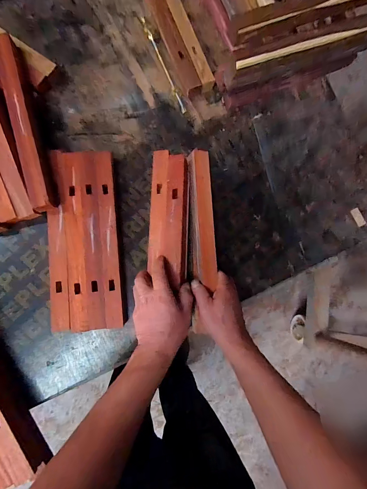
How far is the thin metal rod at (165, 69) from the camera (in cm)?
54.6
